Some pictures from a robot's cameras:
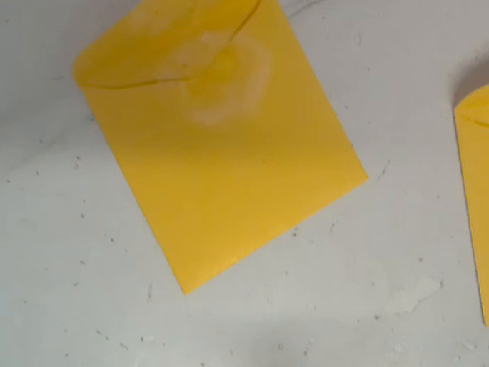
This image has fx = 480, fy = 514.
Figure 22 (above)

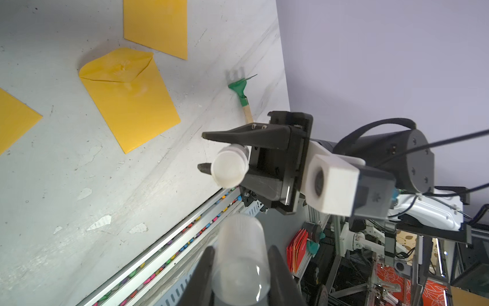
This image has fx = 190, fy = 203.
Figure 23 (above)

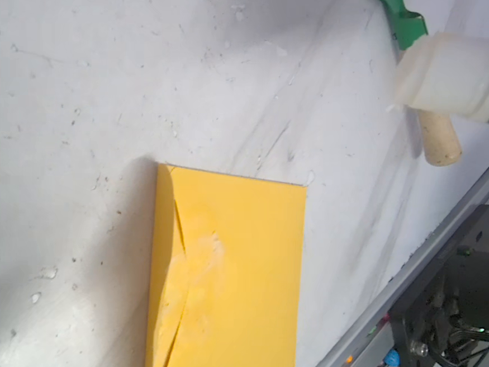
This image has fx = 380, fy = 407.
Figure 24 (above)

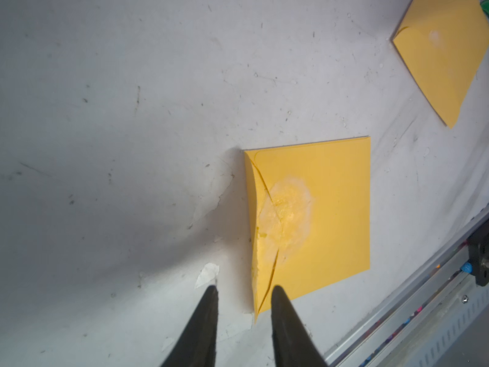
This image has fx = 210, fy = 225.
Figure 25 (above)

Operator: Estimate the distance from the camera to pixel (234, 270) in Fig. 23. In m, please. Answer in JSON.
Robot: {"answer_m": 0.078}
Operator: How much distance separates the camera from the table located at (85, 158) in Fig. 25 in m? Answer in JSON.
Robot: {"answer_m": 0.103}
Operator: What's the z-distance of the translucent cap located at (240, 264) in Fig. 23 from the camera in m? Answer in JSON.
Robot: {"answer_m": 0.078}
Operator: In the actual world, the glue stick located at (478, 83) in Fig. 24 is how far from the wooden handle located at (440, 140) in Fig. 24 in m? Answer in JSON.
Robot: {"answer_m": 0.200}
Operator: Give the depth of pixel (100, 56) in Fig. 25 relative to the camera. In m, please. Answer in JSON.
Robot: {"answer_m": 0.100}
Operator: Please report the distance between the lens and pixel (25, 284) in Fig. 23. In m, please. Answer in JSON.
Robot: {"answer_m": 0.223}
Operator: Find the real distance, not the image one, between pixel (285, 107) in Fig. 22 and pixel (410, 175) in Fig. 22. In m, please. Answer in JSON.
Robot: {"answer_m": 0.077}
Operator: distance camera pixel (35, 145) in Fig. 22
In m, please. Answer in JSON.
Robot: {"answer_m": 0.232}
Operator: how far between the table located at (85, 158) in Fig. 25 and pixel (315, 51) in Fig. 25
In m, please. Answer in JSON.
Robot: {"answer_m": 0.151}
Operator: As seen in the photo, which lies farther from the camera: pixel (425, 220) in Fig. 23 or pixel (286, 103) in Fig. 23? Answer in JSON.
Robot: {"answer": "pixel (286, 103) in Fig. 23"}
